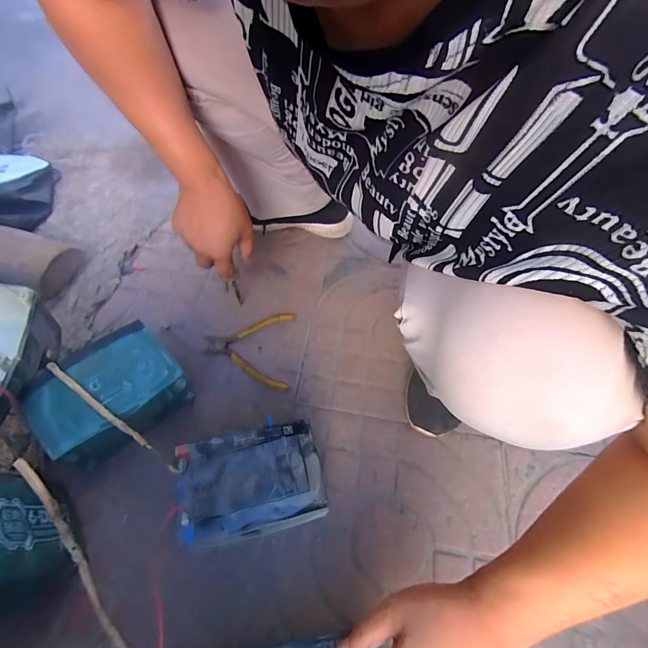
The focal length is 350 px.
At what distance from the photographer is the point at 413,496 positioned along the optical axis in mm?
453

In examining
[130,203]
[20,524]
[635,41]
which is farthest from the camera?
[130,203]

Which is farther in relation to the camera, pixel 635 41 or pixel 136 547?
pixel 136 547

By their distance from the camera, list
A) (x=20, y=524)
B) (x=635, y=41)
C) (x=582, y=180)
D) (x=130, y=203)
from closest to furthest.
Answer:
(x=635, y=41) → (x=582, y=180) → (x=20, y=524) → (x=130, y=203)

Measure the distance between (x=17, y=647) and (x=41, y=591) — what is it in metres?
0.047

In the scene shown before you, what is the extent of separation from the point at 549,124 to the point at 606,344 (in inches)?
3.70

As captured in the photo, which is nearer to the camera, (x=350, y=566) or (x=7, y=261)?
(x=350, y=566)

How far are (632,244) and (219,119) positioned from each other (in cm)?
45.6

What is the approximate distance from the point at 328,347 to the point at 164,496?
309 millimetres

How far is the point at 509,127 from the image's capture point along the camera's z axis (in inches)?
5.29

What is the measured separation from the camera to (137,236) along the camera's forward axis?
2.217 ft

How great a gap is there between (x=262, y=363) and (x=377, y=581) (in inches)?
12.58

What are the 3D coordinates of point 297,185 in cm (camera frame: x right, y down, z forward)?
(-4.4, -22.6, 58.3)

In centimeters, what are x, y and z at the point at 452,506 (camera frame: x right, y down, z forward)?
(16.5, 23.5, 45.3)

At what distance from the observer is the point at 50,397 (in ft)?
1.292

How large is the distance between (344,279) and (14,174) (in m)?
0.622

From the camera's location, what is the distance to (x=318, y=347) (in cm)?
57.6

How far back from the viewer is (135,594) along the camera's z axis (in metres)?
0.388

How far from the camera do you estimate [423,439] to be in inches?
19.60

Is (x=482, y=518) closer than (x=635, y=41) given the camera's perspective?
No

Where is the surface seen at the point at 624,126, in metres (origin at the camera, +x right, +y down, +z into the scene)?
(0.086, -0.056, 0.104)

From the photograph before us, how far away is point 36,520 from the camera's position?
34.5cm

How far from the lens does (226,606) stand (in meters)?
0.384
